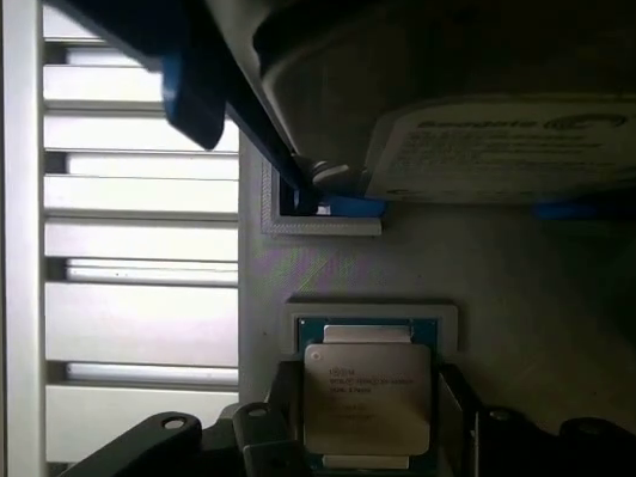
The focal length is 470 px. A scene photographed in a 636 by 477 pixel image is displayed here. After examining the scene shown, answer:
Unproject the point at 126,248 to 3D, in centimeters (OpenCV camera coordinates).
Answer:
(-7.2, 0.4, 17.7)

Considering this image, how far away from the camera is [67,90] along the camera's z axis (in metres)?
0.18

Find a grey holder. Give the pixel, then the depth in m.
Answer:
(448, 328), 0.154 m

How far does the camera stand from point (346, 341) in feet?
0.50

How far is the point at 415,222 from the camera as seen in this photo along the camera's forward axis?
0.535ft

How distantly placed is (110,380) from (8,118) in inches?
4.19

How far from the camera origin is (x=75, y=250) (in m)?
0.18

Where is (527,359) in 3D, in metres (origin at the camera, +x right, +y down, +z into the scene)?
(0.074, 0.042, 0.163)

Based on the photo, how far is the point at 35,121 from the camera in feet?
0.58

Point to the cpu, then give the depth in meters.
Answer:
[366,397], 0.145 meters

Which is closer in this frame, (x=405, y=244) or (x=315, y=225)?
(x=315, y=225)

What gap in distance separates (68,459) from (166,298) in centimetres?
7.4

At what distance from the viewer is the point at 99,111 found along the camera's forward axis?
176 mm

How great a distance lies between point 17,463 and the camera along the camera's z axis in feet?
0.60

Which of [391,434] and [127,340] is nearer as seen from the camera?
[391,434]

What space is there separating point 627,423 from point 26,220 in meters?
0.23

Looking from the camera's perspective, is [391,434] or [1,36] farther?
[1,36]

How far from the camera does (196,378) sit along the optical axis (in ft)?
0.58

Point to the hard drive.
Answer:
(521, 150)

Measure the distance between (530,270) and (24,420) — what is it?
19.8cm
